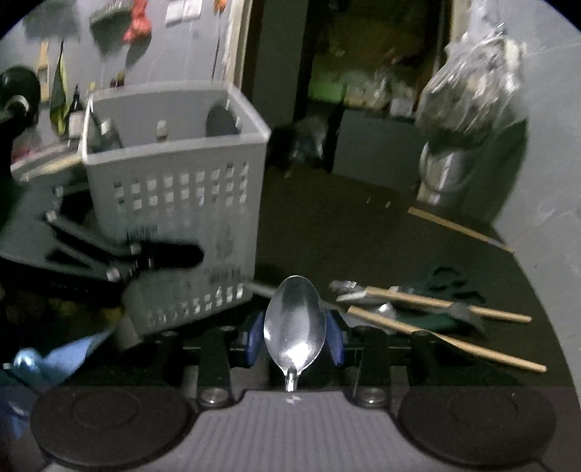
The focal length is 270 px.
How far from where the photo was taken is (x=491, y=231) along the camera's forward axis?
1.589ft

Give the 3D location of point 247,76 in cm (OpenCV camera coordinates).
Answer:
(-17.6, -65.8, 83.7)

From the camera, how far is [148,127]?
0.17m

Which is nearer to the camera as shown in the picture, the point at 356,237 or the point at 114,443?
the point at 114,443

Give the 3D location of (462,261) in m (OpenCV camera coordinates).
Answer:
(0.253, 0.013, 0.353)

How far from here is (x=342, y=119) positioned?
3.552 ft

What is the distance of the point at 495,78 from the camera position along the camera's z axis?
0.33 metres

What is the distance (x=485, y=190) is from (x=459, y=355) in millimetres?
709

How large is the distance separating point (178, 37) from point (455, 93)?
0.97 metres

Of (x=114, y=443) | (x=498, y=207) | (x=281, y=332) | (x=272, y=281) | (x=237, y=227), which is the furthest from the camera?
(x=498, y=207)

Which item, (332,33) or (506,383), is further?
(332,33)

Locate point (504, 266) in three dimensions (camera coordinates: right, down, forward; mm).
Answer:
(359, 23, 362)

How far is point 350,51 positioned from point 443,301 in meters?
2.05

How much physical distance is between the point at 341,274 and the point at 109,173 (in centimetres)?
24.3

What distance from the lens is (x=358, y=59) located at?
1.58 m

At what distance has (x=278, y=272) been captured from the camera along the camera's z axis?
28.4 cm

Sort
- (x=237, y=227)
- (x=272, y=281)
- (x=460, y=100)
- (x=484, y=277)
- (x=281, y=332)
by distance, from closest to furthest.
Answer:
(x=281, y=332)
(x=237, y=227)
(x=272, y=281)
(x=484, y=277)
(x=460, y=100)

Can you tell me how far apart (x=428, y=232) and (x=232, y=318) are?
0.35 m

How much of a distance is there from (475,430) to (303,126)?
1.96m

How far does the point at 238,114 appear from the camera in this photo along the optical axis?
0.607 ft

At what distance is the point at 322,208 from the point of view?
437 millimetres

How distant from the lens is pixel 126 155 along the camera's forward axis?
11.3 centimetres

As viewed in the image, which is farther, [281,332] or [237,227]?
[237,227]
